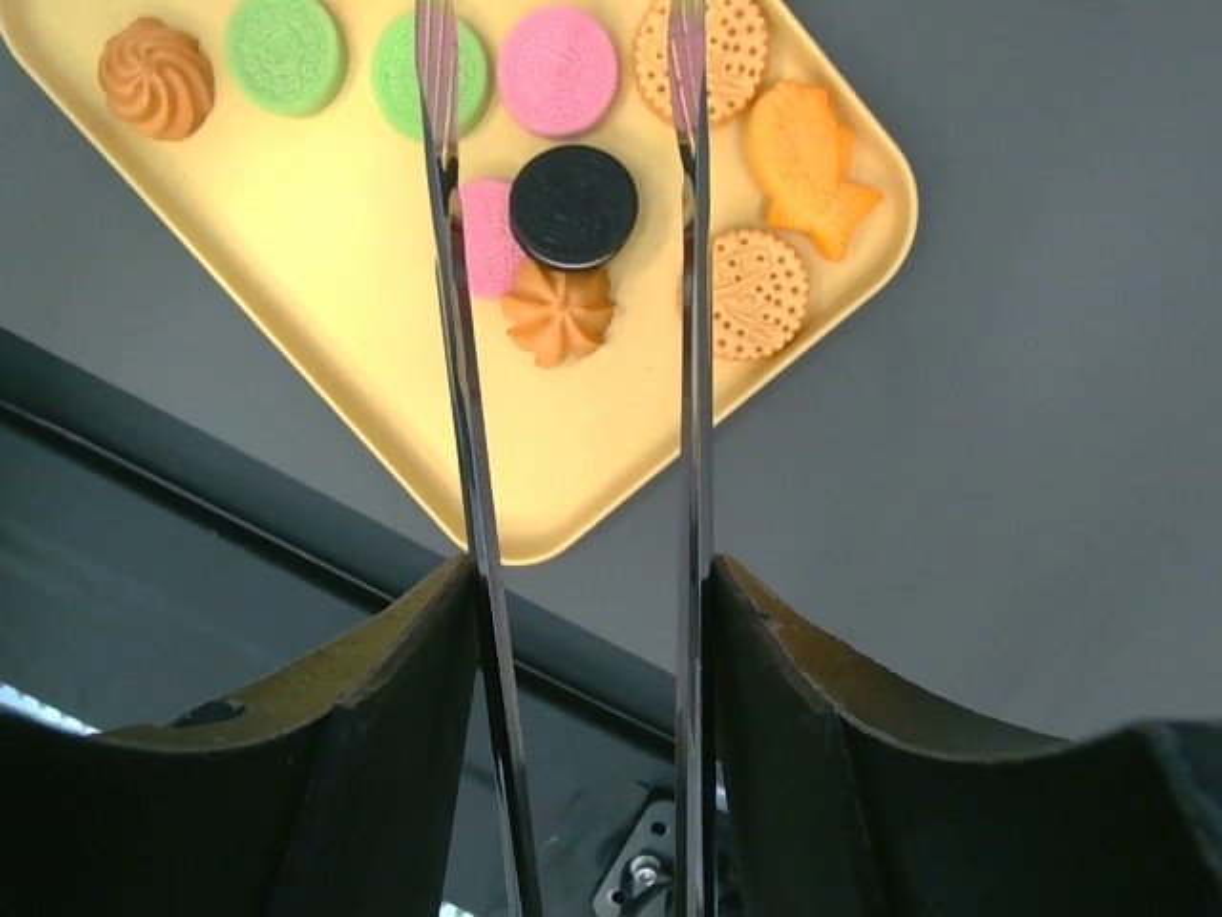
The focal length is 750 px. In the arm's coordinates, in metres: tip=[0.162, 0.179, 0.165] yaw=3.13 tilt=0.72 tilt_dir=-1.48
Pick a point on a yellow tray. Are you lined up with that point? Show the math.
Yellow tray: pixel (302, 214)
Going straight down, the gripper lands at: (631, 454)
Gap right in the picture ≈ -0.130 m
Gap up in the picture ≈ 0.093 m
Picture right, in the arm's axes = (cos(yaw), sin(yaw)) = (cos(3.13), sin(3.13)) = (-1.000, 0.012)
Picture up, in the arm's axes = (-sin(yaw), cos(yaw)) = (-0.012, -1.000)
Move = gap right × picture right + gap up × picture up = -0.130 × (-1.000, 0.012) + 0.093 × (-0.012, -1.000) = (0.129, -0.095) m
New position = tip + move = (0.162, 0.179) + (0.129, -0.095) = (0.291, 0.084) m
Length of the move = √(0.129² + (-0.095)²) = 0.160 m
Lined up (within 0.02 m)? 0.160 ≥ 0.02, so no
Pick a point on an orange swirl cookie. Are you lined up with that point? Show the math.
Orange swirl cookie: pixel (155, 71)
Going straight down, the gripper lands at: (631, 454)
Gap right in the picture ≈ -0.177 m
Gap up in the picture ≈ 0.143 m
Picture right, in the arm's axes = (cos(yaw), sin(yaw)) = (cos(3.13), sin(3.13)) = (-1.000, 0.012)
Picture up, in the arm's axes = (-sin(yaw), cos(yaw)) = (-0.012, -1.000)
Move = gap right × picture right + gap up × picture up = -0.177 × (-1.000, 0.012) + 0.143 × (-0.012, -1.000) = (0.175, -0.145) m
New position = tip + move = (0.162, 0.179) + (0.175, -0.145) = (0.337, 0.034) m
Length of the move = √(0.175² + (-0.145)²) = 0.227 m
Lined up (within 0.02 m)? 0.227 ≥ 0.02, so no
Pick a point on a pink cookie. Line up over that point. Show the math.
Pink cookie: pixel (558, 71)
Going straight down, the gripper lands at: (631, 454)
Gap right in the picture ≈ -0.027 m
Gap up in the picture ≈ 0.141 m
Picture right, in the arm's axes = (cos(yaw), sin(yaw)) = (cos(3.13), sin(3.13)) = (-1.000, 0.012)
Picture up, in the arm's axes = (-sin(yaw), cos(yaw)) = (-0.012, -1.000)
Move = gap right × picture right + gap up × picture up = -0.027 × (-1.000, 0.012) + 0.141 × (-0.012, -1.000) = (0.025, -0.141) m
New position = tip + move = (0.162, 0.179) + (0.025, -0.141) = (0.187, 0.038) m
Length of the move = √(0.025² + (-0.141)²) = 0.143 m
Lined up already (within 0.02 m)? 0.143 ≥ 0.02, so no
